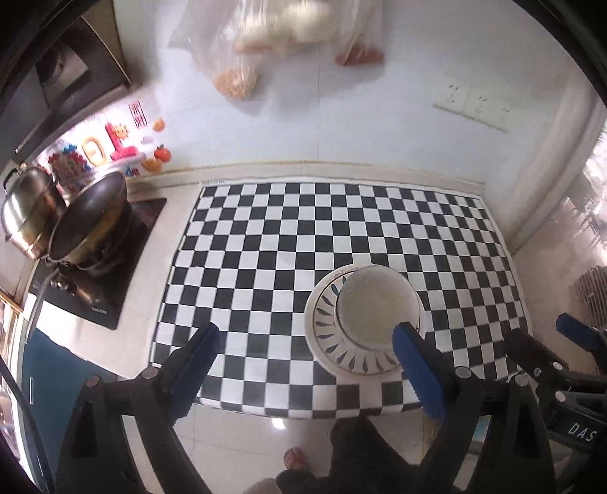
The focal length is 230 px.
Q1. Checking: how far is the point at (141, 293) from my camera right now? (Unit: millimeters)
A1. Around 430 millimetres

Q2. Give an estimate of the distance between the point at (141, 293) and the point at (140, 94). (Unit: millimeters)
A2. Around 494 millimetres

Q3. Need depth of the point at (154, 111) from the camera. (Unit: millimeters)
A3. Around 420 millimetres

